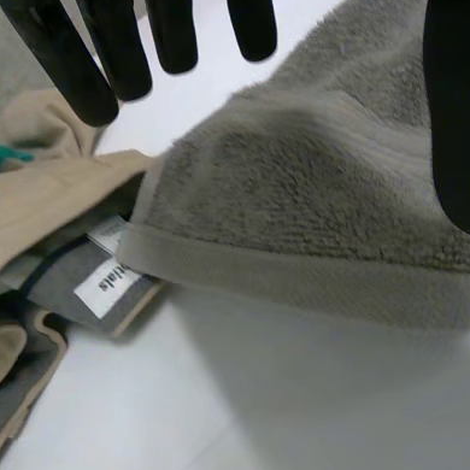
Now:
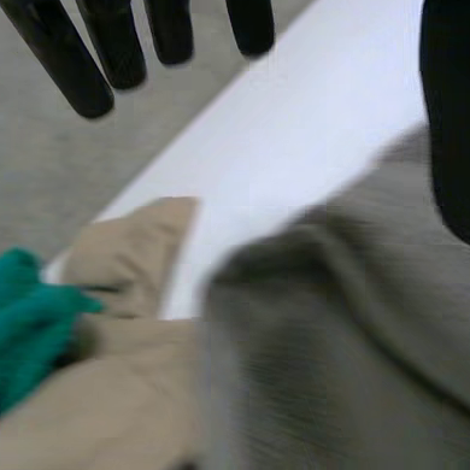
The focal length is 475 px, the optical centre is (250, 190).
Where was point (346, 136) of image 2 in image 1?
[286, 12]
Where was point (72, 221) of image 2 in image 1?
[12, 99]
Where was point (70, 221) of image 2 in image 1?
[9, 99]
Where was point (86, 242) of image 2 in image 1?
[20, 102]
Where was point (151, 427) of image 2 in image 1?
[53, 206]
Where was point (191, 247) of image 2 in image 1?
[124, 109]
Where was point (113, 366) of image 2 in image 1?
[27, 172]
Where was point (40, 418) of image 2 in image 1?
out of view
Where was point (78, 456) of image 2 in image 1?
out of view
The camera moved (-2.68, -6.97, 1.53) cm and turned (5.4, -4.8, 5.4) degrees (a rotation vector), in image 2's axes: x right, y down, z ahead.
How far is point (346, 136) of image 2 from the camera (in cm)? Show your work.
In image 1: (286, 12)
Lens distortion: small
Corrected for the turn = (286, 12) rotated by (-5.4, 4.8, -5.4) degrees = (310, 56)
Disparity in y = 56 − 136 = -80 px
Pixels from centre = 56 − 190 = -134 px
Depth = (focal length × move down − pixels from centre × move ahead) ÷ disparity = (475 × (-6.97) − (-134) × 1.53) ÷ (-80) = (-3310.75 − (-205.02)) ÷ (-80) = -3105.73 ÷ (-80) = 38.8 cm
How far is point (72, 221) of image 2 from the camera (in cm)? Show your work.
In image 1: (12, 99)
Lens distortion: small
Corrected for the turn = (12, 99) rotated by (-5.4, 4.8, -5.4) degrees = (57, 167)
Disparity in y = 167 − 221 = -54 px
Pixels from centre = 167 − 190 = -23 px
Depth = (focal length × move down − pixels from centre × move ahead) ÷ disparity = (475 × (-6.97) − (-23) × 1.53) ÷ (-54) = (-3310.75 − (-35.19)) ÷ (-54) = -3275.56 ÷ (-54) = 60.7 cm
